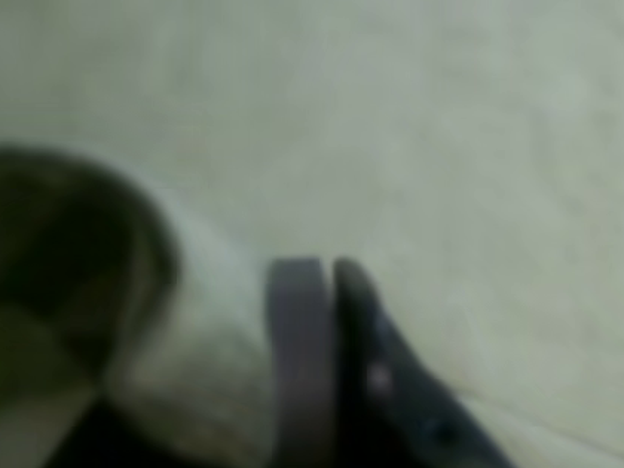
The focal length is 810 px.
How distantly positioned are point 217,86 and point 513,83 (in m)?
0.08

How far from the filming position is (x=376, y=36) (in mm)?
193

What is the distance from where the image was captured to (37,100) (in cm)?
15.1

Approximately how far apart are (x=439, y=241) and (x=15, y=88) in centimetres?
9.9

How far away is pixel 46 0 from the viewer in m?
0.15

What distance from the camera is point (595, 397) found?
217 millimetres

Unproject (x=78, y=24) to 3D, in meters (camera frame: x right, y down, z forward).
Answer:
(-0.044, -0.038, 0.157)

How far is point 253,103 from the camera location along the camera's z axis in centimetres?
17.3

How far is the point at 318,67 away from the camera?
0.18 m

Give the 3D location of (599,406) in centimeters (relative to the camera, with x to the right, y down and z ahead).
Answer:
(7.8, 4.7, 21.7)

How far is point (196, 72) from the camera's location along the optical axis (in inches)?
6.61

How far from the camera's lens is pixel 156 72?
0.16 m

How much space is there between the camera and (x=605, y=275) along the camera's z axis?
0.23 m

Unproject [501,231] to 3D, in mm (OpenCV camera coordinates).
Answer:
(47, 0, 206)

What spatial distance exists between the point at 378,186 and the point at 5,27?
0.275 feet
